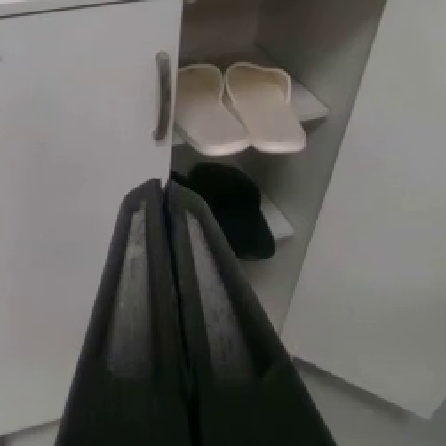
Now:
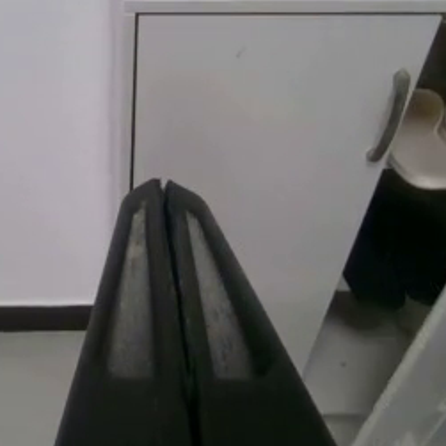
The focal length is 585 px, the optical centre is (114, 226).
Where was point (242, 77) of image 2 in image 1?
[9, 80]
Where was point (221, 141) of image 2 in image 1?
[7, 146]
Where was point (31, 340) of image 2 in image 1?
out of view
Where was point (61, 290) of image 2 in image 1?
out of view
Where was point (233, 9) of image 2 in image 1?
out of view
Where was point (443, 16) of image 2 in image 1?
out of view
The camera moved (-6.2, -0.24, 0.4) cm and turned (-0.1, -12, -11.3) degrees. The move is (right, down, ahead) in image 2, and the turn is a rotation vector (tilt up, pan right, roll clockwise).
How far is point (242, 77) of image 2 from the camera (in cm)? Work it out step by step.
Same point in image 1: (9, 80)
Lens distortion: small
With the camera's turn undone = (9, 80) rotated by (0.1, 12, 11.3) degrees = (162, 75)
Disparity in x = 162 − 242 = -80 px
Pixels from centre = 162 − 114 = 48 px
Depth = (focal length × move right − pixels from centre × move ahead) ÷ disparity = (585 × (-6.2) − 48 × 0.4) ÷ (-80) = (-3627 − 19.2) ÷ (-80) = -3646.2 ÷ (-80) = 45.6 cm
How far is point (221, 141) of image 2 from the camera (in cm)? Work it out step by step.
Same point in image 1: (7, 146)
Lens distortion: small
With the camera's turn undone = (7, 146) rotated by (0.1, 12, 11.3) degrees = (147, 139)
Disparity in x = 147 − 221 = -74 px
Pixels from centre = 147 − 114 = 33 px
Depth = (focal length × move right − pixels from centre × move ahead) ÷ disparity = (585 × (-6.2) − 33 × 0.4) ÷ (-74) = (-3627 − 13.2) ÷ (-74) = -3640.2 ÷ (-74) = 49.2 cm
